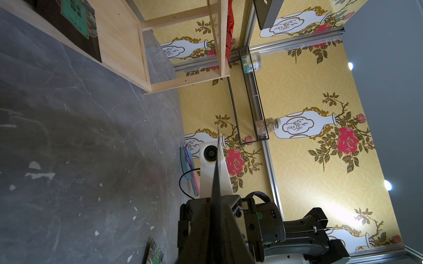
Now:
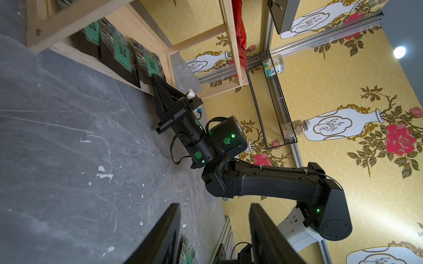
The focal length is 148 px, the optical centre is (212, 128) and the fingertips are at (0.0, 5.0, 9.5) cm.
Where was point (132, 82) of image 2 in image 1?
[89, 53]
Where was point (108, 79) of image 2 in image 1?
[51, 42]
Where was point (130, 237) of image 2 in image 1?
[79, 253]
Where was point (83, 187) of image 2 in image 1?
[2, 193]
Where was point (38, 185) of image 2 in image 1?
out of view
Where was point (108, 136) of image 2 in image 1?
[49, 121]
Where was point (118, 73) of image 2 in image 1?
[67, 35]
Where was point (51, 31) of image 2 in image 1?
out of view
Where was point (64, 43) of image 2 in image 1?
out of view
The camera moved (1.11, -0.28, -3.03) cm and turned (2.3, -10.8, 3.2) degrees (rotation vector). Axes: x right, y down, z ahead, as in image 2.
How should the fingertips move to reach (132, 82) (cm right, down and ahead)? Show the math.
Same point in image 1: (89, 53)
Lens distortion: small
Without the rotation = (89, 53) rotated by (-2.3, 10.8, -3.2) degrees = (129, 74)
Shift in y = 74 - 82 = -8 px, too small to triangulate
Depth: about 26.3 cm
Right of the camera: about -14.3 cm
Down from the camera: about -7.6 cm
From the fingertips = (right, down, depth) - fingertips = (-14.3, -7.6, 26.3) - (0.0, 5.0, 9.5) = (-14.3, -12.6, 16.8) cm
Between the fingers? no
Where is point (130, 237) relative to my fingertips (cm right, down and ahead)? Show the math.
Same point in image 1: (79, 253)
Lens distortion: small
Without the rotation = (79, 253) rotated by (-2.3, 10.8, -3.2) degrees = (125, 252)
Shift in y = 252 - 237 = 15 px
Pixels from centre = 252 - 128 = 124 px
Depth = (focal length * move down - pixels from centre * move ahead) / shift = (148 * (-0.28) - 124 * (-3.03)) / 15 = (-41.44 - (-375.72)) / 15 = 334.28 / 15 = 22.3 cm
Right of the camera: about -12.4 cm
Down from the camera: about 15.5 cm
From the fingertips = (right, down, depth) - fingertips = (-12.4, 15.5, 22.3) - (0.0, 5.0, 9.5) = (-12.4, 10.5, 12.8) cm
Between the fingers? no
